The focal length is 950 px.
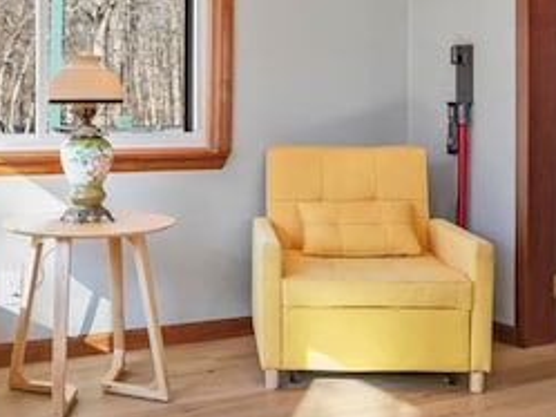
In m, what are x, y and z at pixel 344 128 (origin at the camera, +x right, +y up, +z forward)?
(0.30, 0.37, 4.39)

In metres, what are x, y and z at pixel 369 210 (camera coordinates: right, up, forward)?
(0.36, 0.00, 3.87)

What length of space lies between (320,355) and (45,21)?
1.66m

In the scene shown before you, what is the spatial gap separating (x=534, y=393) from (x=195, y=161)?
1.55 meters

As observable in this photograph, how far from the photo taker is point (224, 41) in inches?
156

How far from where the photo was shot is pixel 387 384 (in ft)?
11.7

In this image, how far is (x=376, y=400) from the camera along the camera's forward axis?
337cm

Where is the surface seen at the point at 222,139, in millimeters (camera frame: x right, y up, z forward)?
(-238, 294, 3998)

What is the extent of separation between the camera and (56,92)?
3128 millimetres

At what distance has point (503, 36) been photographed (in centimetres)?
404

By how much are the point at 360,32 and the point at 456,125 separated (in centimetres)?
61

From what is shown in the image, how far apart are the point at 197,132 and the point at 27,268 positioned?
3.19ft

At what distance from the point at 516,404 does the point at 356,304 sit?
0.62m

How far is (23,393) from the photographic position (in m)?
3.28

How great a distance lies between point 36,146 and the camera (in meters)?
3.68

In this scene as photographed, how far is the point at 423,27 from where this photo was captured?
445 centimetres

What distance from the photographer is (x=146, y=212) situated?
3.72m

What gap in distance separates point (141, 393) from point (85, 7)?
5.14ft
